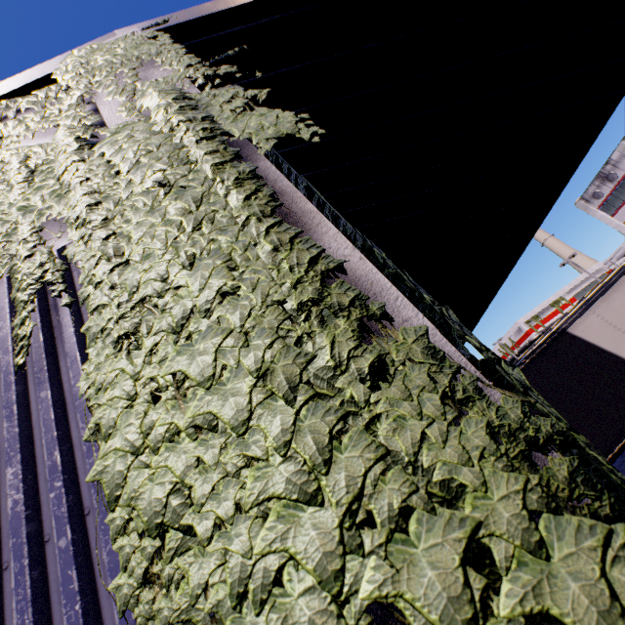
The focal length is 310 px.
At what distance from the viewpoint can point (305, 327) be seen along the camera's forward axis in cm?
109

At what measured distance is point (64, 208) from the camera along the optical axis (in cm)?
206

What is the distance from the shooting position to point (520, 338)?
63.8 m

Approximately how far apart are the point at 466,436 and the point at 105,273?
5.72 ft

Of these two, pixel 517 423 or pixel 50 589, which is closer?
pixel 517 423

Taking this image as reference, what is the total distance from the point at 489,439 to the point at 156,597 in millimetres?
1034

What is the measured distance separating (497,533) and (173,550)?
883mm

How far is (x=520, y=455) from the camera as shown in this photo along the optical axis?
837 millimetres

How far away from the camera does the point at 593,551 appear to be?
2.16 ft

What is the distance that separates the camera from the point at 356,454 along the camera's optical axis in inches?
32.7

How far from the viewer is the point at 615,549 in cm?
66

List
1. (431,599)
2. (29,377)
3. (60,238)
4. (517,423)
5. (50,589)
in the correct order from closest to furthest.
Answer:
(431,599), (517,423), (50,589), (29,377), (60,238)

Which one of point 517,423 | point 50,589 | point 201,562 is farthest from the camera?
point 50,589

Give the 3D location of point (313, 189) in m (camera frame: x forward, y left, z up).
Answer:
(1.71, -0.01, 0.67)

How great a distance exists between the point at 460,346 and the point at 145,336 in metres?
1.34

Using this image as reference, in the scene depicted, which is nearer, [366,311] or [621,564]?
[621,564]

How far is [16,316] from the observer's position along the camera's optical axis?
68.5 inches

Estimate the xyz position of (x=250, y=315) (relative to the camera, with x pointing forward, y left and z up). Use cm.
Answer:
(121, 24, -1)

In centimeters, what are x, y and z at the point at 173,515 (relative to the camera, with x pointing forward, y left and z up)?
(96, 43, -63)

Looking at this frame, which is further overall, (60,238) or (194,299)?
(60,238)

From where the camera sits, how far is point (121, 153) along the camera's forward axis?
1.76 m

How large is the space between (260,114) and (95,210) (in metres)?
1.15

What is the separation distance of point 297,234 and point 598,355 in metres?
11.0
